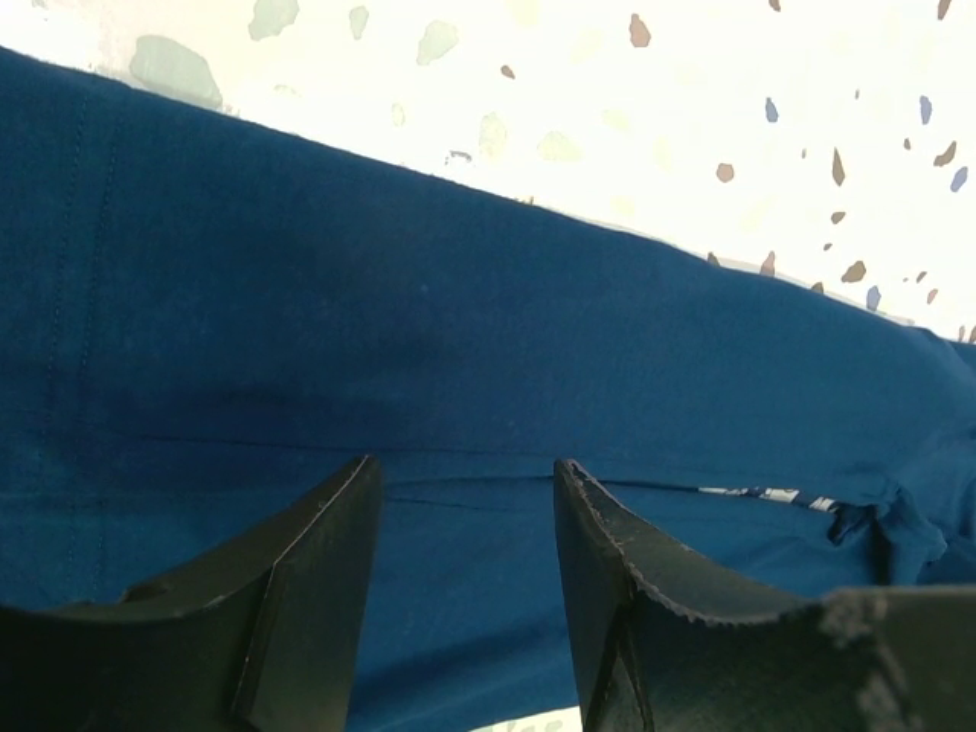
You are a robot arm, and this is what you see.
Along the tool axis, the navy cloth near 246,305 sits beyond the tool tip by 1.4 inches.
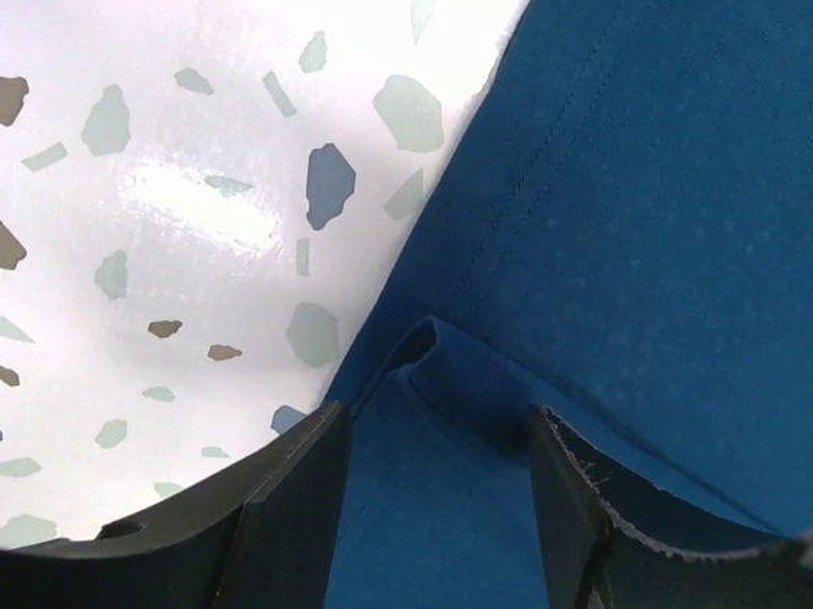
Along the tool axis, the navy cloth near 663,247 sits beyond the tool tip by 1.7 inches.
